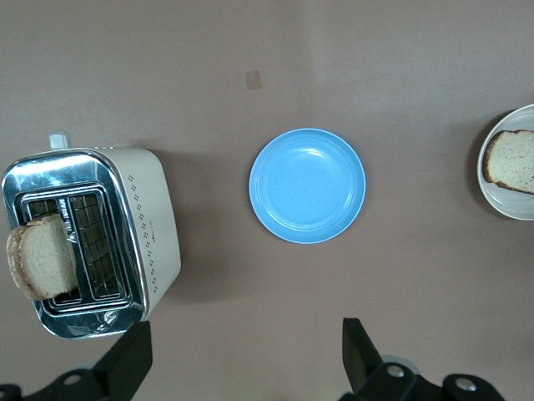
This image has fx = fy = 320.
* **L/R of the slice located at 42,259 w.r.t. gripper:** Left
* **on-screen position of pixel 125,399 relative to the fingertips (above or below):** Below
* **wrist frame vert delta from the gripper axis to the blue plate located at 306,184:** 0.061 metres up
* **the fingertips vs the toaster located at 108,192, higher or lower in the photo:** Lower
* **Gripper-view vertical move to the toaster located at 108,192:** Up
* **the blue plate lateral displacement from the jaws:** 0.074 metres to the right
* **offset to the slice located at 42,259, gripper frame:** 0.266 metres to the left, 0.024 metres down, 0.222 metres forward
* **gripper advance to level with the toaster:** 0.236 metres
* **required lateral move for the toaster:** Left
